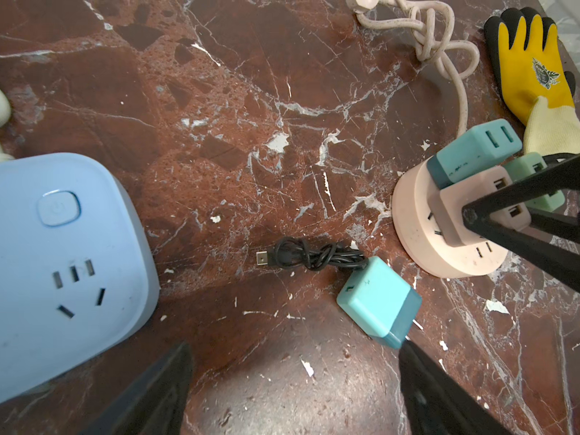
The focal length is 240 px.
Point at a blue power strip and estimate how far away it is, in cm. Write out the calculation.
Position in the image: (43, 264)
Edges: (54, 153), (54, 377)
Size in the image = 377 - 153 = 224 px
True size ≈ 9.9 cm
Distance = focal length · true size / size in the image = 240 · 9.9 / 224 = 10.6 cm
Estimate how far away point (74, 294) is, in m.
0.112
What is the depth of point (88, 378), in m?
0.129
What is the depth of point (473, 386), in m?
0.197
